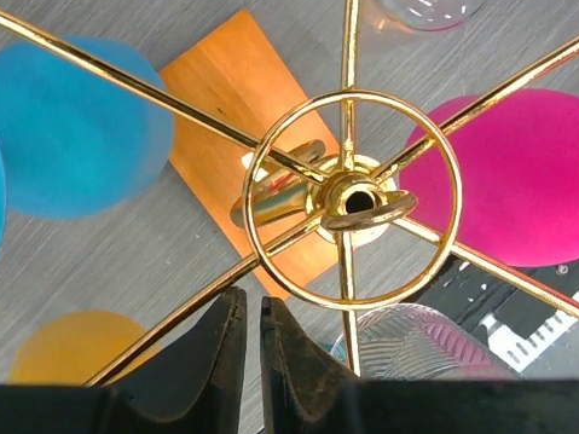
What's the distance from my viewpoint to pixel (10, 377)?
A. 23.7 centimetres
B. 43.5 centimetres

B.

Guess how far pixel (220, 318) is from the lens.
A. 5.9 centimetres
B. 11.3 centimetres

B.

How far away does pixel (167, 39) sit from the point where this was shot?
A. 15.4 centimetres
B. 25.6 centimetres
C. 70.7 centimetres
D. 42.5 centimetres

D.

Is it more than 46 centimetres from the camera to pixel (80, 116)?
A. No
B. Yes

A.

